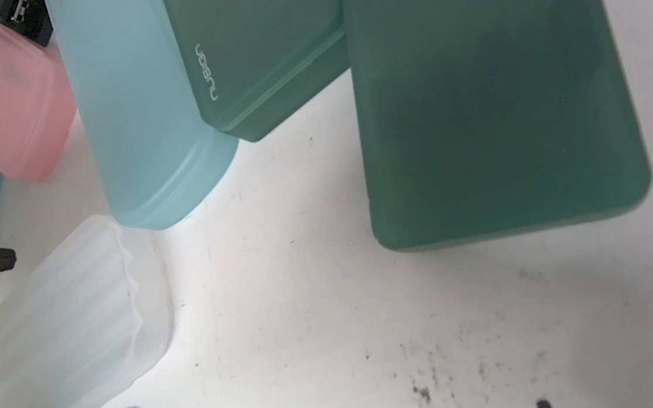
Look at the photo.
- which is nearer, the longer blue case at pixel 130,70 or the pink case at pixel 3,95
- the longer blue case
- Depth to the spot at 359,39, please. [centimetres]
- 13.0 cm
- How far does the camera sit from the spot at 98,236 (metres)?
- 0.201 m
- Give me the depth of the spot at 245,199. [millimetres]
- 172 mm
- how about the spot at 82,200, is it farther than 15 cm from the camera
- yes
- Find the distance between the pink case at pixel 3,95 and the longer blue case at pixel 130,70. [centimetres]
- 12.8 cm
